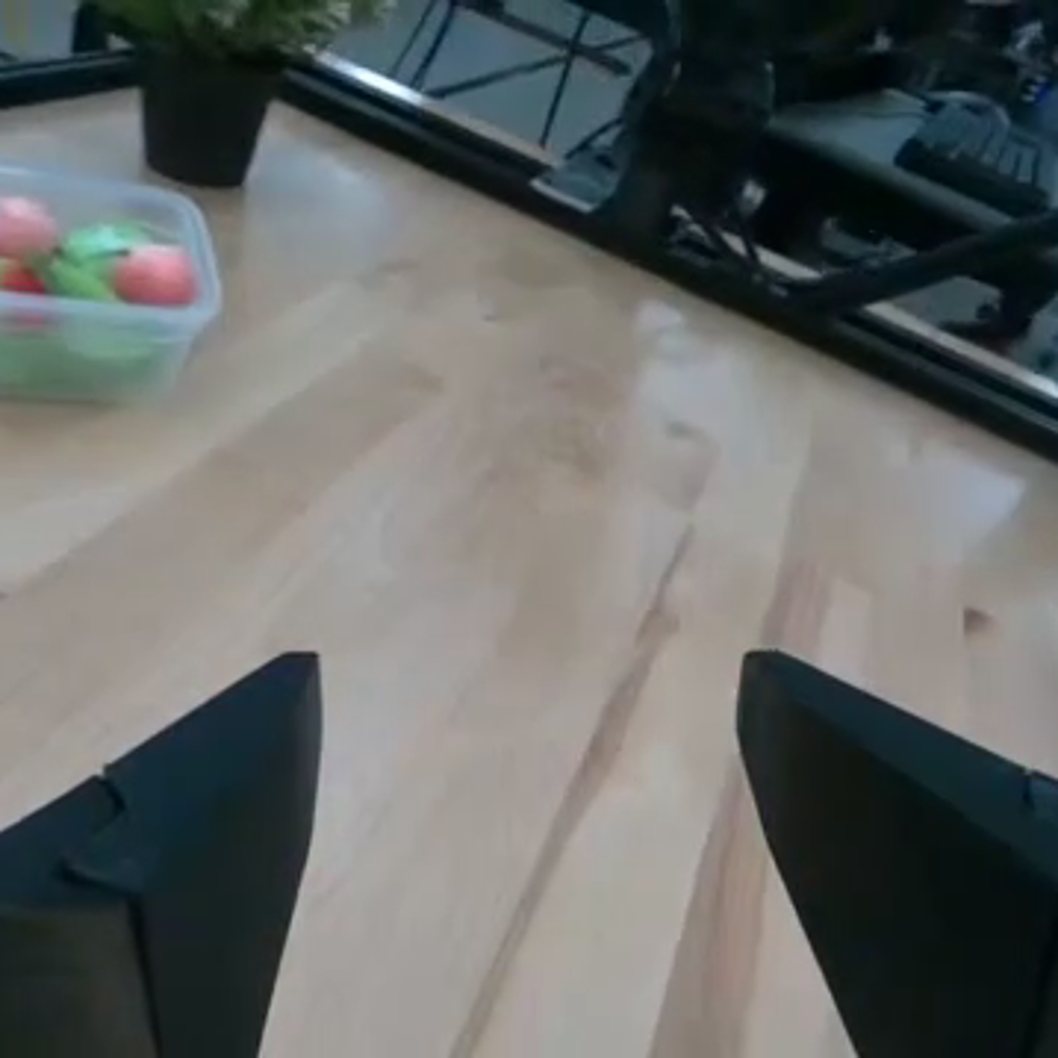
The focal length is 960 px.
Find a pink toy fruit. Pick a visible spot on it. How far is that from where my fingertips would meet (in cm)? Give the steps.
Where the fingertips would meet: pixel (540, 704), depth ≈ 11.0 cm
Pink toy fruit: pixel (154, 278), depth ≈ 38.8 cm
Ahead = object depth − fingertip depth = 38.8 − 11.0 = 27.8 cm
Right of the fingertips ≈ -13.1 cm
Down from the fingertips ≈ -12.4 cm
Straight-line distance = √(ahead² + right² + down²) = √(27.8² + (-13.1)² + (-12.4)²) = 33.1 cm
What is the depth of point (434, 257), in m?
0.608
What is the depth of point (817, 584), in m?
0.452
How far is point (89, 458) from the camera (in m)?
0.371
